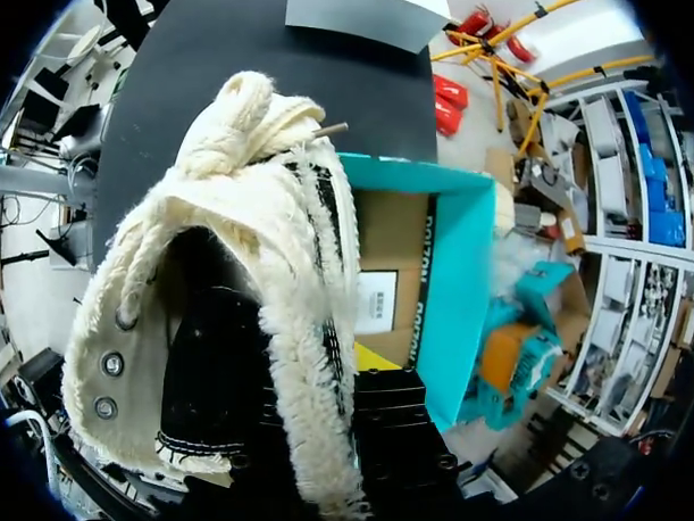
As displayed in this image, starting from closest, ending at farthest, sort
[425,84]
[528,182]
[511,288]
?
[425,84] < [528,182] < [511,288]

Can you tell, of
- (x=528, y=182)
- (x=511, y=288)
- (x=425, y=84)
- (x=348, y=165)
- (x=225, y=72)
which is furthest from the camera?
(x=511, y=288)

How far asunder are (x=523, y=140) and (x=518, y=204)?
2.001ft

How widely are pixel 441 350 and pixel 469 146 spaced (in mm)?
1415

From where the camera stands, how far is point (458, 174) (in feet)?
0.85

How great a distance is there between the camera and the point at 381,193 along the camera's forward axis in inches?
15.20

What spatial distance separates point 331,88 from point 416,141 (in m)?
0.18

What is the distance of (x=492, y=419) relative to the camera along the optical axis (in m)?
1.08

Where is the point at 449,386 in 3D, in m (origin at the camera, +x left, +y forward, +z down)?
(-0.168, 0.330, 0.206)

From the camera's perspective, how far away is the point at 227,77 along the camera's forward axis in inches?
11.67

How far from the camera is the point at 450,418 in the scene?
315 mm

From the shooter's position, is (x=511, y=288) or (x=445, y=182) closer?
(x=445, y=182)

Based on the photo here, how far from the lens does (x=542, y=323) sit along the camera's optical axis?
1008 mm

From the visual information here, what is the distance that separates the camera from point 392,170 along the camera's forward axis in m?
0.26

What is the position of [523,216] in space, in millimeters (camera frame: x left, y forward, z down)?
(-1135, 1229, -283)

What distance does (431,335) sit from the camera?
1.259 ft

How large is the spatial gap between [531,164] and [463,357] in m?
1.44

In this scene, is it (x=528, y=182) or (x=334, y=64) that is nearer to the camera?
(x=334, y=64)

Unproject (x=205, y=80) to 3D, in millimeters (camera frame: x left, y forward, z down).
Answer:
(257, 285, -327)

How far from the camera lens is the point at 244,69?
30.2cm

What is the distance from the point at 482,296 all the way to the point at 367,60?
1.534ft

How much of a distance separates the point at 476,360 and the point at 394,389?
157.8 centimetres

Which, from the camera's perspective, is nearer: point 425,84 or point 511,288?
point 425,84
